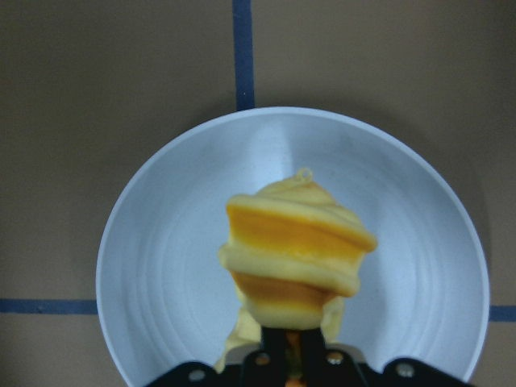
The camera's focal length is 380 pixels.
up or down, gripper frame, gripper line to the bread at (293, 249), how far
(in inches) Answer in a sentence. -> The TCP, moving up or down in the tool frame to center on the bread at (293, 249), needs to go 1.6 in up.
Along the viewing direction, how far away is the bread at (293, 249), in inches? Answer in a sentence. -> The camera sees the bread at (293, 249) at a depth of 5.3 in.
